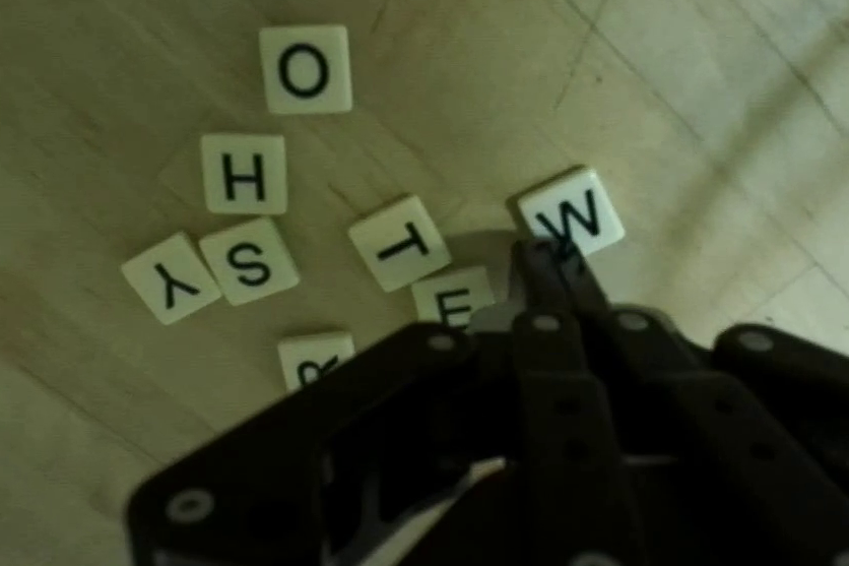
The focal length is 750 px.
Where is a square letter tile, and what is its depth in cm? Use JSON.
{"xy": [398, 241], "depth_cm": 17.6}
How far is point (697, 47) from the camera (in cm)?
15.8
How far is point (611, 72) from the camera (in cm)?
16.1
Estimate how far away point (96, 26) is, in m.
0.16
